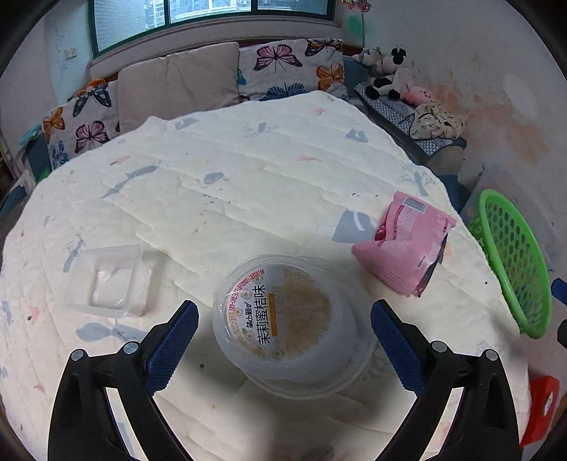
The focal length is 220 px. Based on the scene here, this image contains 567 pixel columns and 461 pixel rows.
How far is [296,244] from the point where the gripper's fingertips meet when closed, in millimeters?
61

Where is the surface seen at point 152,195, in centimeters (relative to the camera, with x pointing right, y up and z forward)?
(-14.8, 5.2, 21.2)

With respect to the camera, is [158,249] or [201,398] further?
[158,249]

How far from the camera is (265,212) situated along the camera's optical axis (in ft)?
0.656

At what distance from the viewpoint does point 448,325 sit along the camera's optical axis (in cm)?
13.7

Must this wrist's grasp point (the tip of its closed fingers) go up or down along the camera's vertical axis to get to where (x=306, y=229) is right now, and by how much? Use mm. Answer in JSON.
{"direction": "up", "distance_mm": 45}

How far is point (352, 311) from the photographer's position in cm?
14.8

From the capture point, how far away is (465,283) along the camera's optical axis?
158mm

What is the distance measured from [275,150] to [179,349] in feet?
0.805

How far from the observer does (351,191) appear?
22.1 centimetres

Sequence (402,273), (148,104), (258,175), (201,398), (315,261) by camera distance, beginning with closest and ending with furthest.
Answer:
(201,398) < (402,273) < (315,261) < (258,175) < (148,104)

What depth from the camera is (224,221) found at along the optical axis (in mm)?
193

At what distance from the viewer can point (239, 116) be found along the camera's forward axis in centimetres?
32.7

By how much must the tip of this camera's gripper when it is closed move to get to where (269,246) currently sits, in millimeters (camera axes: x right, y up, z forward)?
(-11, 30, 48)

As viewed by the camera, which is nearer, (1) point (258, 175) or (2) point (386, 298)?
(2) point (386, 298)

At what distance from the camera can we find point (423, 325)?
0.139 meters

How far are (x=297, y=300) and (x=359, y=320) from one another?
2.41 inches

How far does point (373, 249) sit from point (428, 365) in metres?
0.106

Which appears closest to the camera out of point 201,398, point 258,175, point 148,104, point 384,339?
point 384,339

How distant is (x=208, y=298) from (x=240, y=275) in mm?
50

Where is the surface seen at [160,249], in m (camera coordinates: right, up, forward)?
(-0.109, -0.007, 0.173)

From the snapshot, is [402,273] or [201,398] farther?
[402,273]

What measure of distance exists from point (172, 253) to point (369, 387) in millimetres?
186

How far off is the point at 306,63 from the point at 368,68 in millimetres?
448

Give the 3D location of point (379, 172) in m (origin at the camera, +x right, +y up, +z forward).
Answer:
(0.122, 0.087, 0.246)

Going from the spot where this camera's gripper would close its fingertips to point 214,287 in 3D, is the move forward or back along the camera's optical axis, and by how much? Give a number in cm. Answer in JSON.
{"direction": "forward", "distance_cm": 2.6}

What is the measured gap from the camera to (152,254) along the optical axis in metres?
0.169
